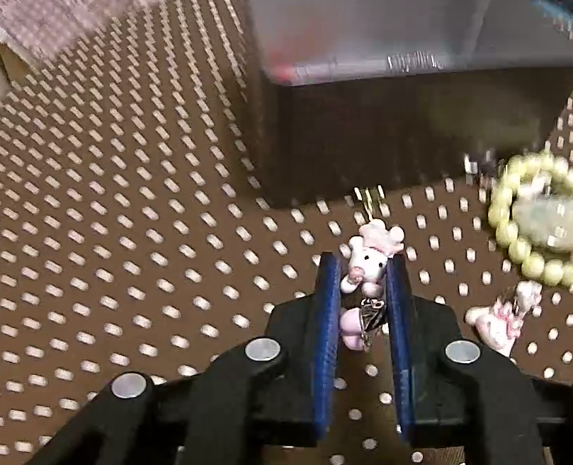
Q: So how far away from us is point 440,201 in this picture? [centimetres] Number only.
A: 18.5
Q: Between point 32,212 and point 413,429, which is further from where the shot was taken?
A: point 32,212
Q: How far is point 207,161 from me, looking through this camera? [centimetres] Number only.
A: 19.8
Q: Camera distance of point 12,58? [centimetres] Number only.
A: 83.8
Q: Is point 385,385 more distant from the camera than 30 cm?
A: No
